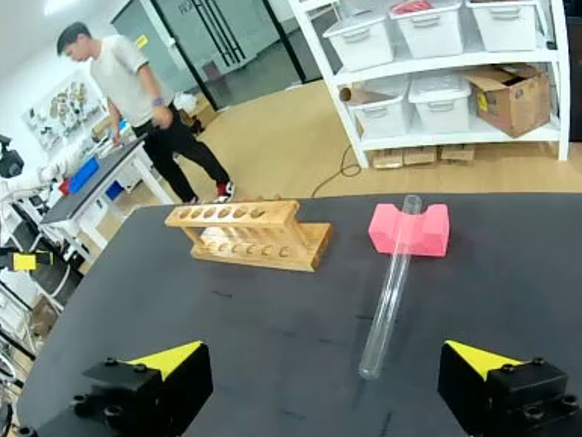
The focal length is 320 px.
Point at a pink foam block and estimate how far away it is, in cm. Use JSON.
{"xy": [427, 226], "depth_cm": 31.7}
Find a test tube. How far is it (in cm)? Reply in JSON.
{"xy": [377, 344], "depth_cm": 28.6}
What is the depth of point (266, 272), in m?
0.412
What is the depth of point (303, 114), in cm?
280.6
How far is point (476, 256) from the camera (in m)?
0.314
